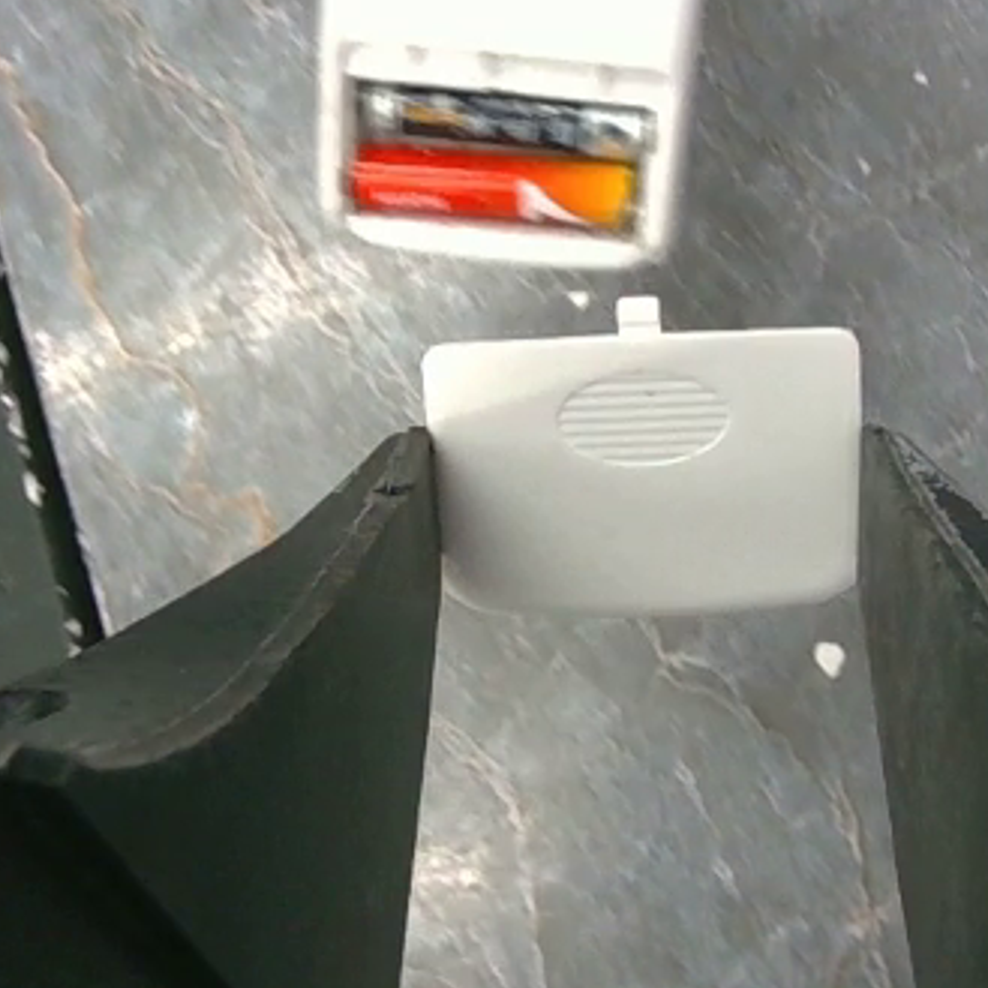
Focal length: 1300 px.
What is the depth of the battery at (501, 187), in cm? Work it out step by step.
Physical size ≈ 4.1 cm
Edge pixels: (350, 175), (631, 198)
Apparent size = √((631 − 350)² + (198 − 175)²) = 282 px
Depth = focal length × physical size / apparent size = 1300 × 4.1 / 282 = 18.9 cm
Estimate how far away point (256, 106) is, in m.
0.308
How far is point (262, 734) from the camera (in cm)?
7.4
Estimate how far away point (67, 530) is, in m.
0.292
